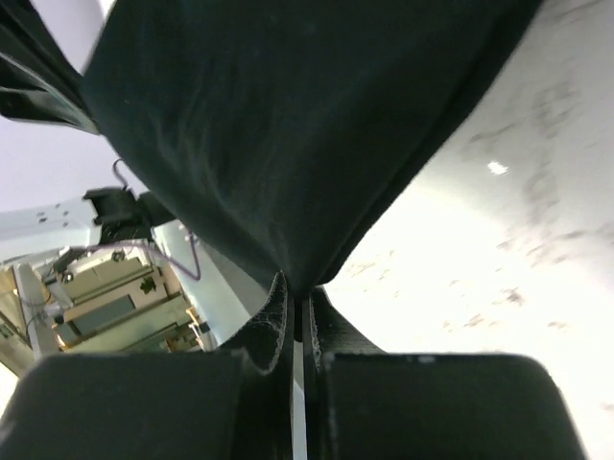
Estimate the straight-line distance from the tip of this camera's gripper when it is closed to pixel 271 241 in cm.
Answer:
2.9

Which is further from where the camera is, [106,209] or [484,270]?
[106,209]

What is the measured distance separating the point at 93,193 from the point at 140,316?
217.97 inches

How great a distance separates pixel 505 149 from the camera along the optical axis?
0.151 metres

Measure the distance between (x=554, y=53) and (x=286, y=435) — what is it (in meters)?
0.141

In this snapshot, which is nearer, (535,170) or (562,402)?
(562,402)

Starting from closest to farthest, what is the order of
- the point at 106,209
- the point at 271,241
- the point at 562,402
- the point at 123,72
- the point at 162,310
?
the point at 562,402 < the point at 271,241 < the point at 123,72 < the point at 106,209 < the point at 162,310

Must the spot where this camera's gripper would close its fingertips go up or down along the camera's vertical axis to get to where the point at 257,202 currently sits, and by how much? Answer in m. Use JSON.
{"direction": "up", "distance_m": 0.034}

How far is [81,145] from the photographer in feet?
2.648

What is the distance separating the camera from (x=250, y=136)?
18.0 centimetres

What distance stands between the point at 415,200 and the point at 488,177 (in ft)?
0.152

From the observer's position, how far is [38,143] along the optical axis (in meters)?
0.753

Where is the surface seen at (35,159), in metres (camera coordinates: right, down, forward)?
(-0.559, -0.148, 0.767)

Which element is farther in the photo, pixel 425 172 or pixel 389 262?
pixel 389 262

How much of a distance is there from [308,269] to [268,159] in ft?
0.186

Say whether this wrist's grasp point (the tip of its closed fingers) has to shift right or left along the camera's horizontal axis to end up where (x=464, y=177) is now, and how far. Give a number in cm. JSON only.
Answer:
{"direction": "right", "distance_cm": 7.5}

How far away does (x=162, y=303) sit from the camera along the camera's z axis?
18.653 ft

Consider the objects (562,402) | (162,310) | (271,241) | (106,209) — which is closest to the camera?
(562,402)

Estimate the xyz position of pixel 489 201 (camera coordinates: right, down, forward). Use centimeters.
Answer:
(8.2, -1.3, 16.6)

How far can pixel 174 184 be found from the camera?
218mm

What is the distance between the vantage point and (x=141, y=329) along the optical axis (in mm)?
5456

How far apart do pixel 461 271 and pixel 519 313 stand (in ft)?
0.107

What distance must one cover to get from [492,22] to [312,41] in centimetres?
7.1

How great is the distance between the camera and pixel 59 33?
2.175ft

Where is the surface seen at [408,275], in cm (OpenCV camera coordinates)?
(6.4, 2.8, 23.4)

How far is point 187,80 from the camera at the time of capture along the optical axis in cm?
19.6

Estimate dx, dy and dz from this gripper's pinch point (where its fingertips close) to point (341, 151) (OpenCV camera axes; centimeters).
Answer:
(1.7, -5.3, 0.5)
